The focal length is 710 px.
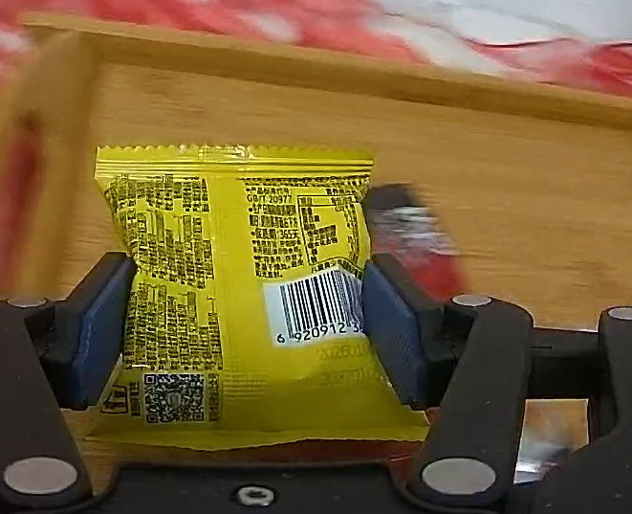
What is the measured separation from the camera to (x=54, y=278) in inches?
8.87

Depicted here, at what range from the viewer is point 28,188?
0.25 m

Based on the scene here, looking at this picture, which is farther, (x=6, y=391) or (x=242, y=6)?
(x=242, y=6)

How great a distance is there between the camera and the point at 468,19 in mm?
495

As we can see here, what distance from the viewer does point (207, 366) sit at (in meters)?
0.15

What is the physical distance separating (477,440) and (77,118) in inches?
9.77

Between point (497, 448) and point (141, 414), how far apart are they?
89 mm

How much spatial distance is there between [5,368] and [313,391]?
0.08m

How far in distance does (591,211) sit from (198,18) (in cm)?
24.1

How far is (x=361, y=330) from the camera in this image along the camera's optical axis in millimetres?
152

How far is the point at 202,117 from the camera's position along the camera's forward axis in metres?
0.31

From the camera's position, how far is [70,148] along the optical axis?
267 mm

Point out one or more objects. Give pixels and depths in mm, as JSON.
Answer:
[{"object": "yellow packet", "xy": [230, 259], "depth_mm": 160}]

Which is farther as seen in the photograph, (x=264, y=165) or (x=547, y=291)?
(x=547, y=291)

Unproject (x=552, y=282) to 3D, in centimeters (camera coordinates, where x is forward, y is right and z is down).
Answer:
(28.9, 9.9, 1.4)

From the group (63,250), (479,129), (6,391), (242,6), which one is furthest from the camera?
(242,6)

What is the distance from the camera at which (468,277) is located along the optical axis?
0.28 metres

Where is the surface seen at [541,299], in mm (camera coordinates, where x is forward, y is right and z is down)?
(281, 91, 20)
